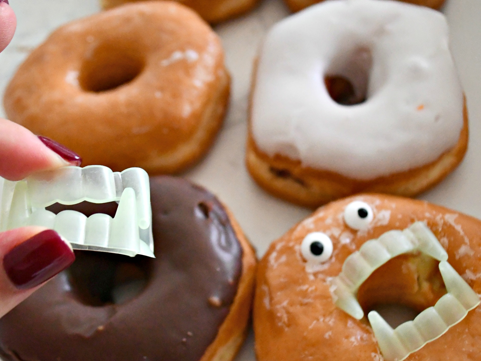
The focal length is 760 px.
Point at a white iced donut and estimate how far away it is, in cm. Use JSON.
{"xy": [366, 105], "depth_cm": 27.9}
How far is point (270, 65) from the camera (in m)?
0.296
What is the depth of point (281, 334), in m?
0.242
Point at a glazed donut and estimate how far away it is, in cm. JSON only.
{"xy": [410, 359], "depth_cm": 23.0}
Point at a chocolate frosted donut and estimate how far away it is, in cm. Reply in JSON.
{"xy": [138, 311], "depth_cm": 24.6}
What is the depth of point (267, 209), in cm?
29.5
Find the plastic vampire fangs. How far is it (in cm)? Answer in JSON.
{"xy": [85, 190], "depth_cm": 18.6}
